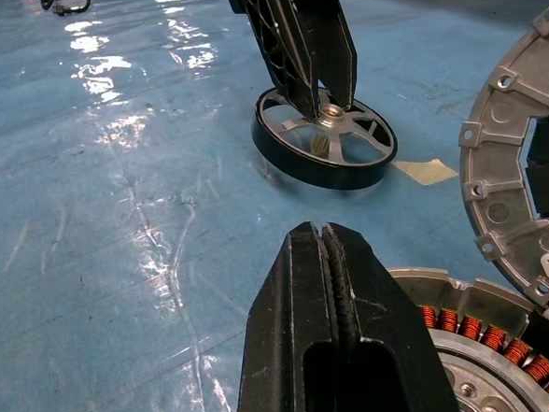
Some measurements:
the point at (438, 225) depth value	190 millimeters.
the point at (27, 36) depth value	501 millimeters.
the point at (38, 167) depth value	251 millimeters.
the point at (232, 234) depth value	192 millimeters.
the point at (540, 291) depth value	108 millimeters.
the point at (132, 81) depth value	358 millimeters.
the point at (42, 353) depth value	147 millimeters.
the point at (438, 225) to the point at (38, 167) straight line	256 millimeters.
